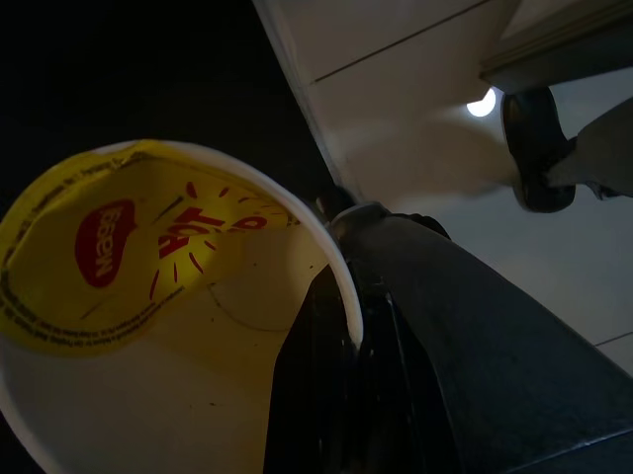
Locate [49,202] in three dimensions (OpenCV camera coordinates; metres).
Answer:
(-0.043, -0.005, 0.064)

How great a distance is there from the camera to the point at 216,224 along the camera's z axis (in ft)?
0.366

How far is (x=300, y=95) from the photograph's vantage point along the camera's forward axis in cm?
56.5

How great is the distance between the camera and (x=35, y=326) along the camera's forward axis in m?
0.074

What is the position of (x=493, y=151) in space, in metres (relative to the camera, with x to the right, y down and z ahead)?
(0.254, -0.125, 0.592)

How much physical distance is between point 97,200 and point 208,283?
66 mm

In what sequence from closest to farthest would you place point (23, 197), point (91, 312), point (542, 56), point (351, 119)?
1. point (23, 197)
2. point (91, 312)
3. point (542, 56)
4. point (351, 119)

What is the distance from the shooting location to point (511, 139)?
1.922 ft

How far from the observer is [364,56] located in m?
0.556

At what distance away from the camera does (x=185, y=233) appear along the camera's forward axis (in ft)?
0.361

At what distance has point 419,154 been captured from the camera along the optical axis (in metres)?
0.591

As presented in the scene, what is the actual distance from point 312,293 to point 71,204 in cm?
4.5

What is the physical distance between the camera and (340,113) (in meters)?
0.574

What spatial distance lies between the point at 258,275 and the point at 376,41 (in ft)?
1.662

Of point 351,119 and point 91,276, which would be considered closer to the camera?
point 91,276

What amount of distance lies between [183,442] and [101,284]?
0.045 metres

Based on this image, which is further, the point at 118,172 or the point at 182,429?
the point at 182,429

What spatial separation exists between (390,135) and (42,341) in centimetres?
55.5

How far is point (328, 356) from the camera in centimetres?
6.9

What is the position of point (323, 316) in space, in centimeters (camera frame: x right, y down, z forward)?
(0.1, 1.5, 7.5)

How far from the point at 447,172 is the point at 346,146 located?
6.10 inches

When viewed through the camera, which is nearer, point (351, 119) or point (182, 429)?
point (182, 429)

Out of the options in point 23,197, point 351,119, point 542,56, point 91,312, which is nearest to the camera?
point 23,197
